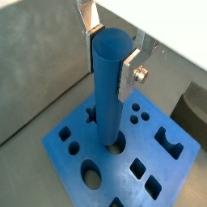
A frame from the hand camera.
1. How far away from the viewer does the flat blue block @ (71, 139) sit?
10.1 inches.
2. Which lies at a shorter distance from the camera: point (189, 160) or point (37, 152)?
Point (189, 160).
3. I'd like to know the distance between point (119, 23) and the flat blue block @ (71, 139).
14.8 inches.
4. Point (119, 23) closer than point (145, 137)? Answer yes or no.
No.
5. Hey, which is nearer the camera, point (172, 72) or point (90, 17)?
Point (90, 17).
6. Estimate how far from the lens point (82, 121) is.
10.9 inches.
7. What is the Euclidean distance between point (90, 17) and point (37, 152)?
10.5 inches.
